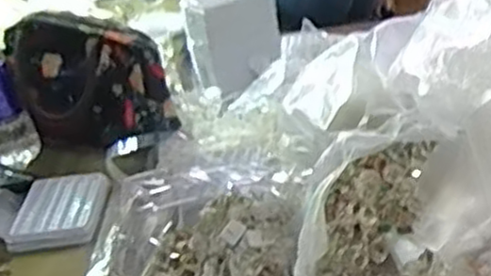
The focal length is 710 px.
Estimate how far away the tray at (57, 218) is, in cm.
85.8
